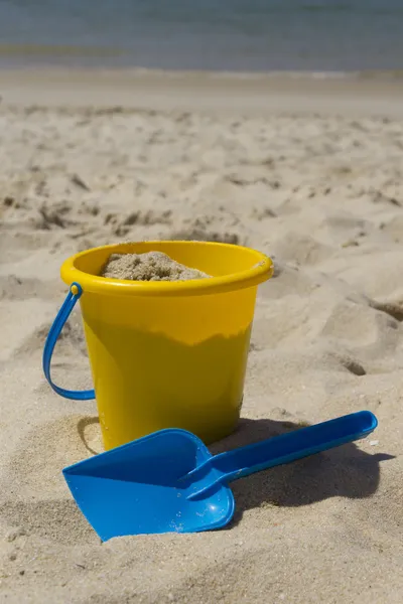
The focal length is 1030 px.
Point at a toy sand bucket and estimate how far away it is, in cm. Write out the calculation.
Pixel: (164, 338)
Edges: (98, 411), (253, 250)
Apparent span = √((253 − 98)² + (411 − 250)²) = 223 px
True span ≈ 18.0 cm
Distance from the camera = focal length × true span / apparent span = 1030 × 18.0 / 223 = 83.1 cm
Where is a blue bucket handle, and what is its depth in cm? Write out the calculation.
Pixel: (52, 343)
Edges: (64, 398), (72, 283)
Apparent span = √((72 − 64)² + (398 − 283)²) = 115 px
True span ≈ 9.3 cm
Distance from the camera = focal length × true span / apparent span = 1030 × 9.3 / 115 = 83.3 cm
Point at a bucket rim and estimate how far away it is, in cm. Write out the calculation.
Pixel: (167, 286)
Edges: (60, 274), (272, 272)
Apparent span = √((272 − 60)² + (274 − 272)²) = 212 px
True span ≈ 16.3 cm
Distance from the camera = focal length × true span / apparent span = 1030 × 16.3 / 212 = 79.2 cm
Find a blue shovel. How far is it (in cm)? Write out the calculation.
Pixel: (187, 477)
Edges: (79, 504), (375, 426)
Apparent span = √((375 − 79)² + (504 − 426)²) = 306 px
True span ≈ 24.0 cm
Distance from the camera = focal length × true span / apparent span = 1030 × 24.0 / 306 = 80.8 cm
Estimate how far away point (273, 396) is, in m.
0.99
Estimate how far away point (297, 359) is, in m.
1.03
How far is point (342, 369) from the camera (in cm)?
101.9
